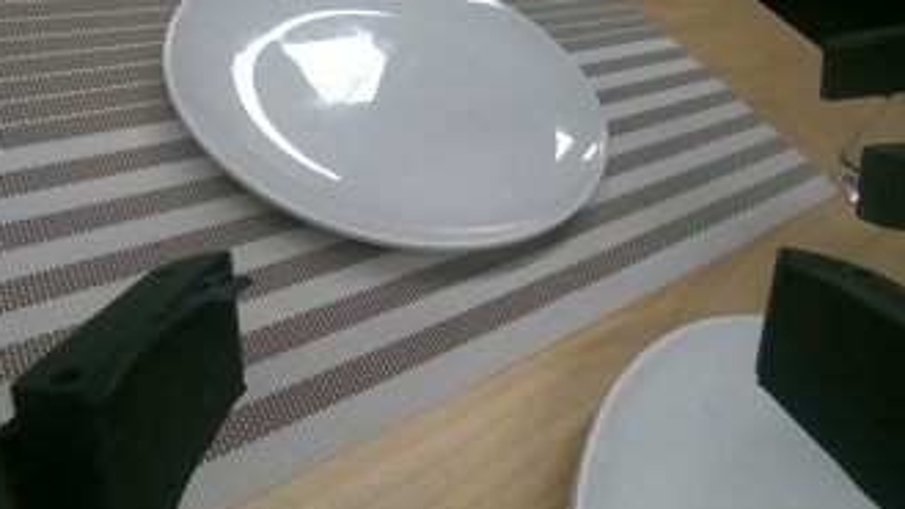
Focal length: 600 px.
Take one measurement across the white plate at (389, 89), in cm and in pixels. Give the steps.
Real size ≈ 19.4 cm
Opposite edges: (168, 29), (601, 173)
Apparent size = sqrt((601 - 168)^2 + (173 - 29)^2) = 456 px
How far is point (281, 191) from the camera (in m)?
0.21
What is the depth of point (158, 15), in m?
0.28
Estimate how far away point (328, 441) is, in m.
0.18
